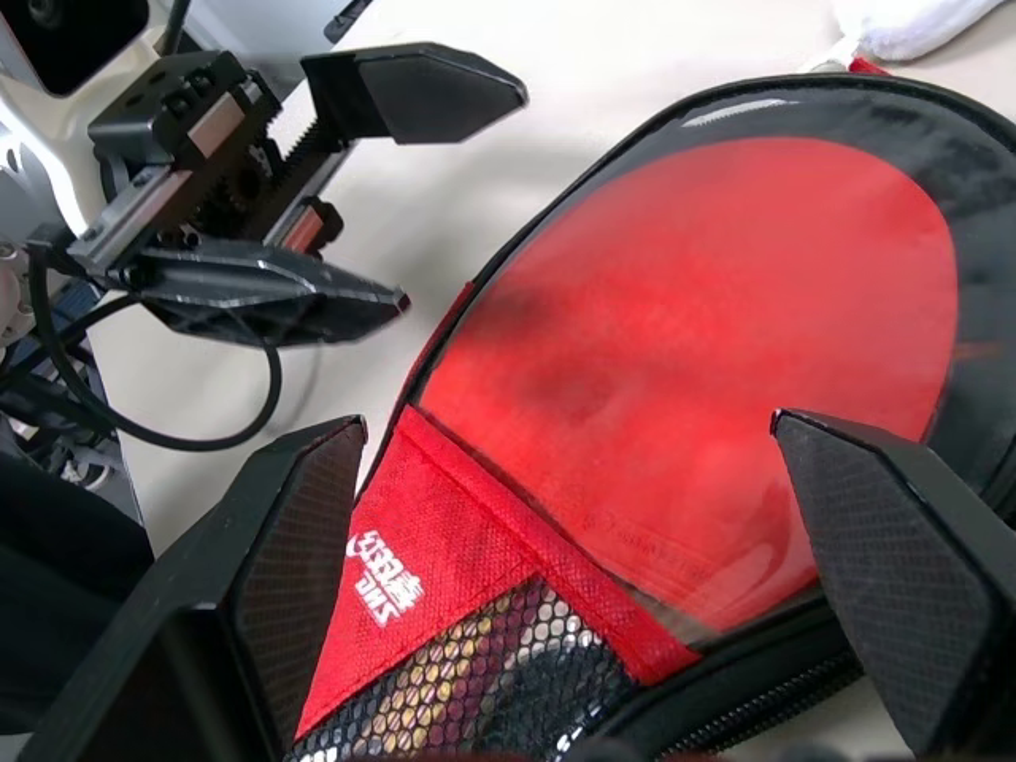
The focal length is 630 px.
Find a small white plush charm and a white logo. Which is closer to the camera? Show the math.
Small white plush charm: at (891, 30), depth ≈ 19.7 cm
White logo: at (389, 591), depth ≈ 17.3 cm
Comparison: 17.3 < 19.7
Closer: white logo
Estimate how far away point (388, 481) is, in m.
0.20
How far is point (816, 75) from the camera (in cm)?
18.1
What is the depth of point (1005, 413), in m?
0.11
